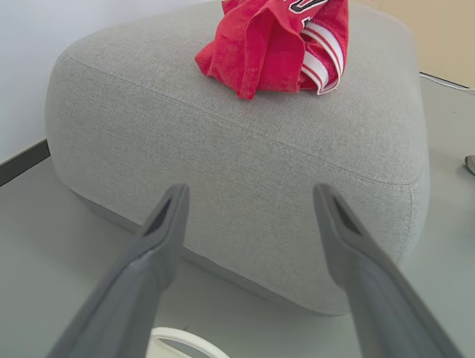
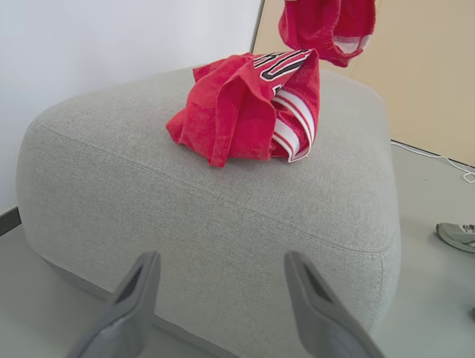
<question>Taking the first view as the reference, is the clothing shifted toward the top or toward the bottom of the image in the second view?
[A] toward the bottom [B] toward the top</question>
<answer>[A]</answer>
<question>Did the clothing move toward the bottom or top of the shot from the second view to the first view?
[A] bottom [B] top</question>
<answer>[B]</answer>
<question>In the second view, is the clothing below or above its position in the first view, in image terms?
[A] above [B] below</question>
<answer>[B]</answer>
